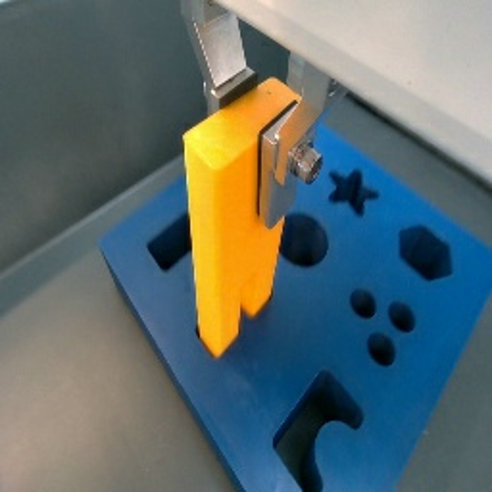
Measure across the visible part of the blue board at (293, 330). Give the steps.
Real span ≈ 23.9 cm
Edges: (185, 395), (462, 230)
Span in pixels = √((462 - 185)² + (395 - 230)²) = 322 px
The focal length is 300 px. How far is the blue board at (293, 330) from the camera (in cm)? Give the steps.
Distance = focal length · real span / span in pixels = 300 · 23.9 / 322 = 22.3 cm
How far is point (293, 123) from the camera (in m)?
0.109
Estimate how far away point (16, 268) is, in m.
0.285
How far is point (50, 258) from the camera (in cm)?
29.0
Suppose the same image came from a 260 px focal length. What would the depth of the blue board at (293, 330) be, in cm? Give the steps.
Distance = focal length · real span / span in pixels = 260 · 23.9 / 322 = 19.3 cm
